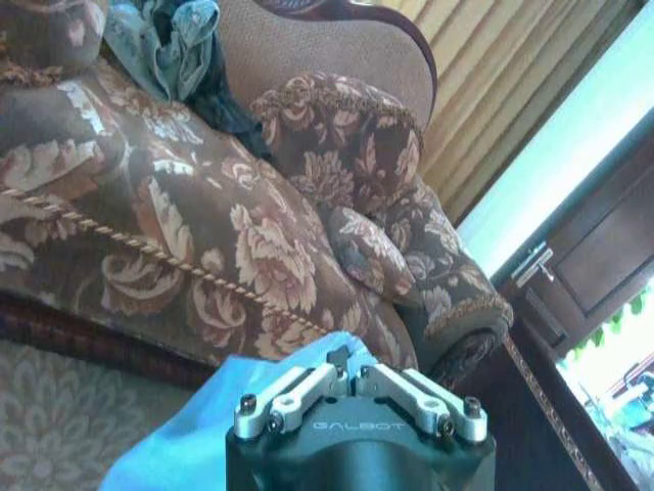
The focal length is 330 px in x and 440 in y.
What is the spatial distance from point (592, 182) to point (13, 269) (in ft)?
8.362

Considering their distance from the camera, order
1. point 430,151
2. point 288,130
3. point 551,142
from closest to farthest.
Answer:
1. point 288,130
2. point 551,142
3. point 430,151

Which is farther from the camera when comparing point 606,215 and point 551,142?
point 551,142

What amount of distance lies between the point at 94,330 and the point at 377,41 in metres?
1.371

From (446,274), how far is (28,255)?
1.196 metres

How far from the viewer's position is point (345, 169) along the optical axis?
138.8cm

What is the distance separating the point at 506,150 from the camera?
2.913 metres

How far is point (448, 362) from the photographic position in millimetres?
1240

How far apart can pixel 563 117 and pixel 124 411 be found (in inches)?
107.48

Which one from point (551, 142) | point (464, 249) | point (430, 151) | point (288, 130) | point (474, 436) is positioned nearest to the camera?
point (474, 436)

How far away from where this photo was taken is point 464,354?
124.4cm

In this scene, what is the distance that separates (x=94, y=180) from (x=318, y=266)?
0.545m

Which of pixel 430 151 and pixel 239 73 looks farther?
pixel 430 151

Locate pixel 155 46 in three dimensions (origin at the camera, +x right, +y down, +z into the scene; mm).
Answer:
(-466, -401, 875)

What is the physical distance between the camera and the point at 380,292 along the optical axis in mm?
1151

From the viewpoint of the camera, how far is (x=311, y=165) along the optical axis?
1.298 metres

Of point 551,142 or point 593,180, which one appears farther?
point 551,142

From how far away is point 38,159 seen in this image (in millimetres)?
524

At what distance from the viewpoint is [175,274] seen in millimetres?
651

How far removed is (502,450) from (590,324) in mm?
2576

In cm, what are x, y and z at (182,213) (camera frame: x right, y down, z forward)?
(-30.1, -5.4, 66.9)

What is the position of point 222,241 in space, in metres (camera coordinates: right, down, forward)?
(-0.236, -0.011, 0.716)

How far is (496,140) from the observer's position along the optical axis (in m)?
2.873
